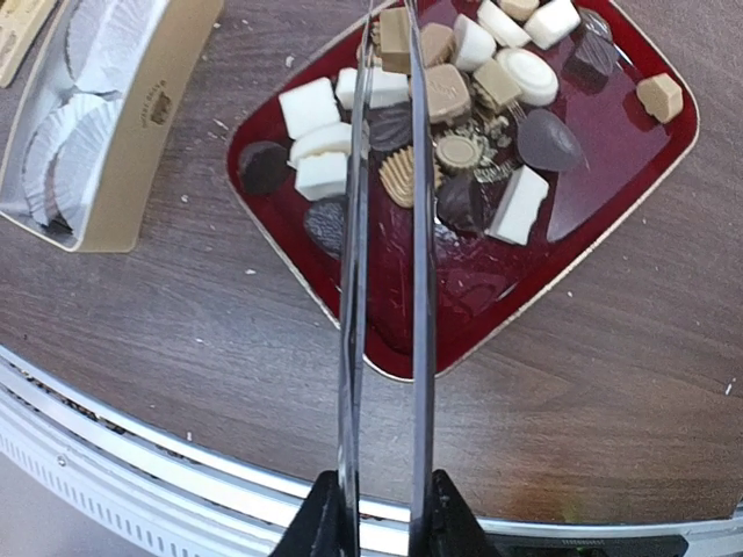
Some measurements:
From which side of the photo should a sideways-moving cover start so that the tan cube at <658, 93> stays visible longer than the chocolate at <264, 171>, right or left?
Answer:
left
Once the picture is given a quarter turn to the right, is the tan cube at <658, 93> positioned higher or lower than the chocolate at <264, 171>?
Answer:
lower
